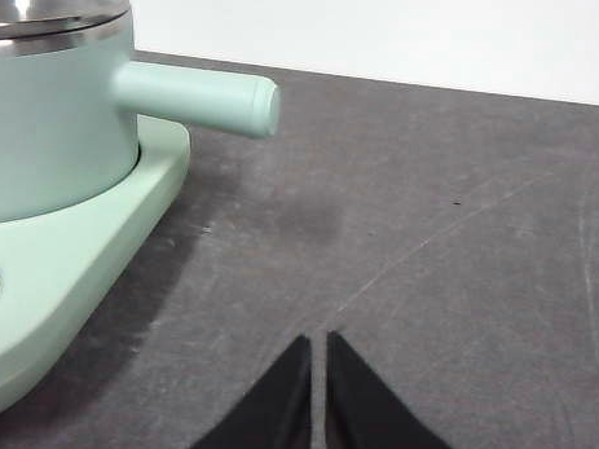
When point (73,240) and point (597,311) are compared by distance to the camera, the closer is point (73,240).
The distance from the pot near (9,132) to point (250,448) is 24 centimetres.
In camera coordinates, the pot near (9,132) has a depth of 27 centimetres.
Seen from the camera, point (250,448) lies at a depth of 8 centimetres.
Relative to the camera, point (393,21) sits at a depth of 68 centimetres.
Comparing point (422,414) and point (52,324), the smaller distance from the camera belongs to point (52,324).
